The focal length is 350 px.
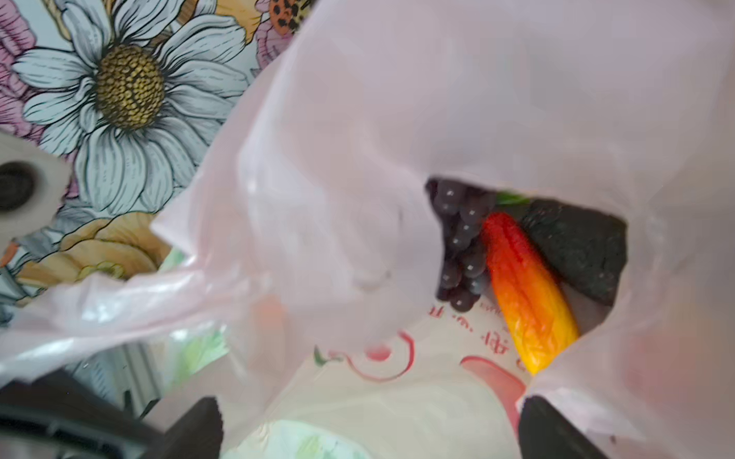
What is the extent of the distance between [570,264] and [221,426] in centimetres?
24.3

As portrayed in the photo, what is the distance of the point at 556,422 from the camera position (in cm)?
8.0

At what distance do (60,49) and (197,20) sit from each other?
0.15m

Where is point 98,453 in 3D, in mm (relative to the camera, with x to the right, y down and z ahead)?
(-82, 63, 108)

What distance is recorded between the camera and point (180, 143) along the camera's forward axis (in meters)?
0.53

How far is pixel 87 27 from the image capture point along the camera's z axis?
0.39m

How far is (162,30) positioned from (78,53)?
94 mm

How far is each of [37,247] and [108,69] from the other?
24.8cm

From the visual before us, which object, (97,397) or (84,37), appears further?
(84,37)

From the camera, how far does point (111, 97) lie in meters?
0.44

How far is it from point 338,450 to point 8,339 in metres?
0.28

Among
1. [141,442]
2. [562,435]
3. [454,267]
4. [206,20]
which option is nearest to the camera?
[562,435]

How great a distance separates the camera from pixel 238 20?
487 millimetres

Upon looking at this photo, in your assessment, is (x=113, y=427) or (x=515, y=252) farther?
(x=515, y=252)

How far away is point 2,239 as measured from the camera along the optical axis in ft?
0.43

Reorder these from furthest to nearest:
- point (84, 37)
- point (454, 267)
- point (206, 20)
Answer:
point (206, 20)
point (84, 37)
point (454, 267)

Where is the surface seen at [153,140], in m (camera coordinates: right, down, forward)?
(-0.307, -0.121, 0.499)

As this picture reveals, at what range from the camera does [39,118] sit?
409 mm

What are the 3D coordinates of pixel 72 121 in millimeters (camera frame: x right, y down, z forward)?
(-364, -126, 430)

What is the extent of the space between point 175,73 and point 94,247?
0.27 m

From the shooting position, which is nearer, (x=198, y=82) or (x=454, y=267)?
(x=454, y=267)

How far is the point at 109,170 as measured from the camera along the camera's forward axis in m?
0.48

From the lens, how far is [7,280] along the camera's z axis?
0.47m
